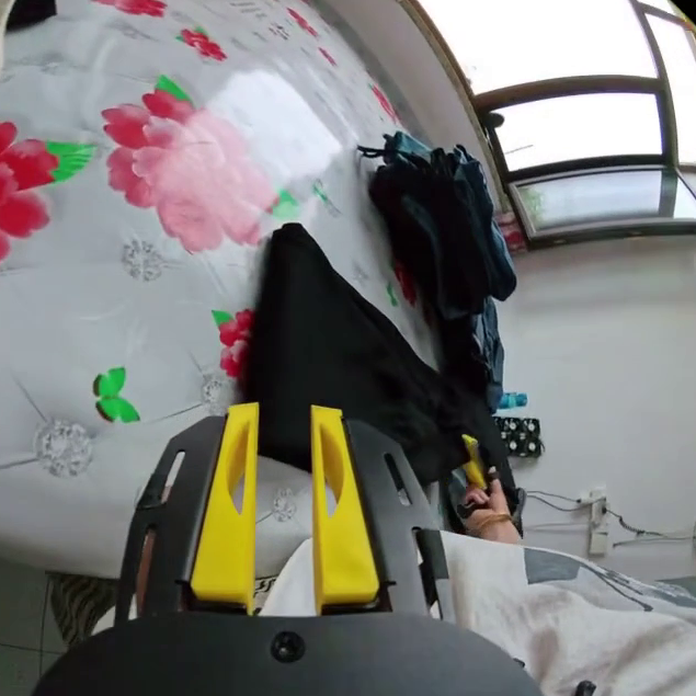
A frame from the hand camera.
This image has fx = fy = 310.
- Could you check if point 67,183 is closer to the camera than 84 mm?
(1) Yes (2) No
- (2)
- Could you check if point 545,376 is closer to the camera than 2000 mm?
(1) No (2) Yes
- (2)
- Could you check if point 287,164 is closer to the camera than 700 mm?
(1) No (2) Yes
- (2)
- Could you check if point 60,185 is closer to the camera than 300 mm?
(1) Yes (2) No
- (1)
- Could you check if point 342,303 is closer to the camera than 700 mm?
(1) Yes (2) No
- (1)
